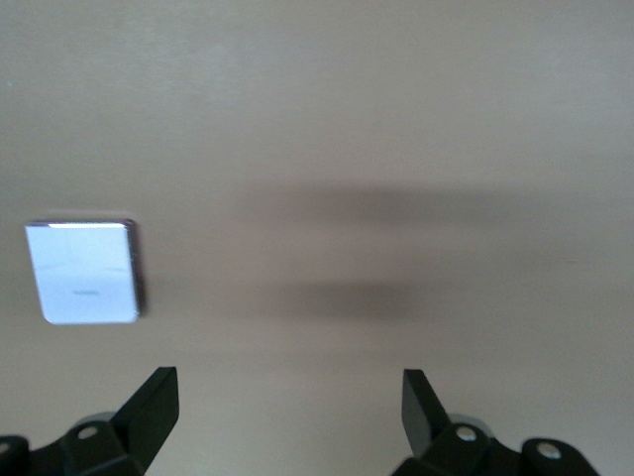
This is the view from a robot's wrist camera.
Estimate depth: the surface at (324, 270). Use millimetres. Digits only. 333
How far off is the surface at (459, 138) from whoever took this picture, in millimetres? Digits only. 305
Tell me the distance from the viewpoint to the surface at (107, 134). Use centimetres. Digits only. 29.0
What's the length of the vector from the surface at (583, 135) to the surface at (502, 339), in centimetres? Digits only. 19.2
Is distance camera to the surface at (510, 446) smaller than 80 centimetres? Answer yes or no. Yes
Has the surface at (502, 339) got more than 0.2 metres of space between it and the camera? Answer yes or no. Yes
